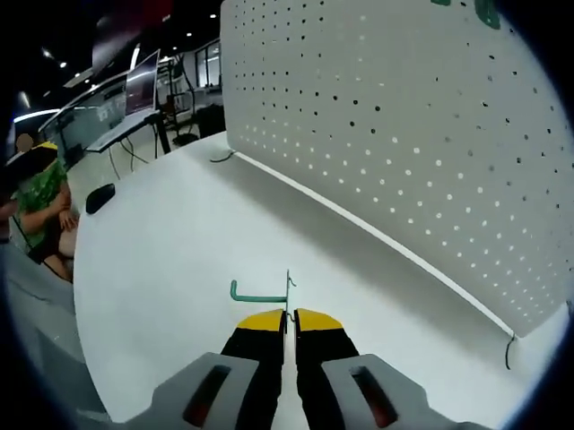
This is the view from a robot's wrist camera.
the surface at <305, 136> depth from viewpoint: 239 millimetres
the surface at <161, 247> distance from the surface at <305, 136>: 247 millimetres
camera proximity the surface at <157, 290> vs the surface at <406, 100>: The surface at <406, 100>
